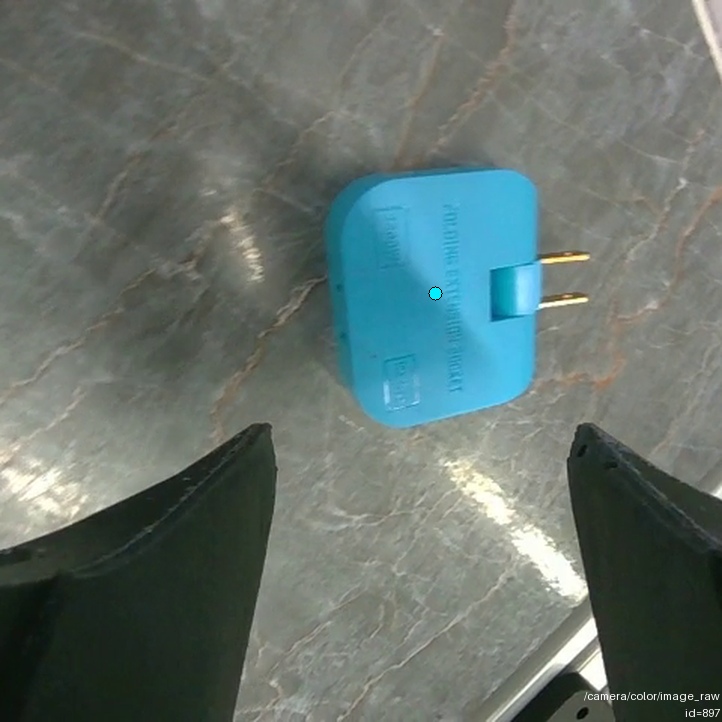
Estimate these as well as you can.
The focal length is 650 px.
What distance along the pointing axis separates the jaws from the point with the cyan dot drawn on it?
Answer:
1.4 inches
